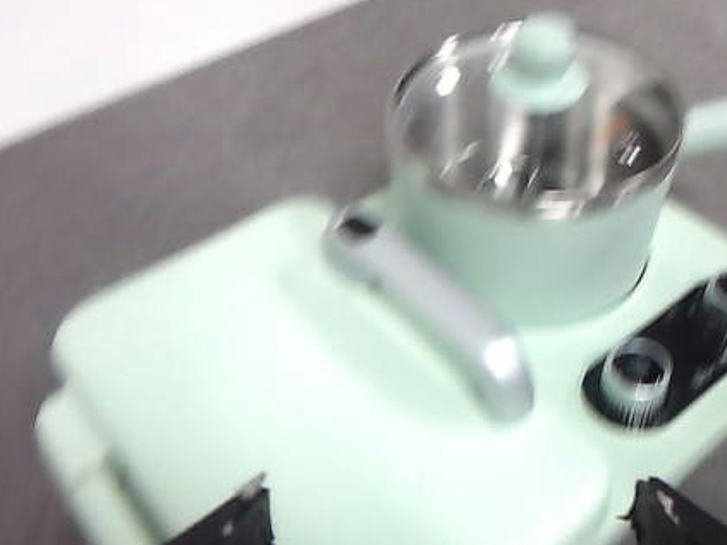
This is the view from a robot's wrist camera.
Prompt: check: width of the knob @ (635,379) < 1.9 centimeters?
1) Yes
2) No
Response: 2

Prompt: Please tell me the depth of the knob @ (635,379) as seen from the camera.
1) 39 centimeters
2) 25 centimeters
Response: 1

Prompt: How long is the knob @ (635,379) at its longest point?
1) 5 centimeters
2) 8 centimeters
3) 24 centimeters
4) 14 centimeters
Response: 1

Prompt: Looking at this photo, what's the depth of the lid @ (538,119)?
1) 82 centimeters
2) 40 centimeters
3) 10 centimeters
4) 20 centimeters
Response: 2

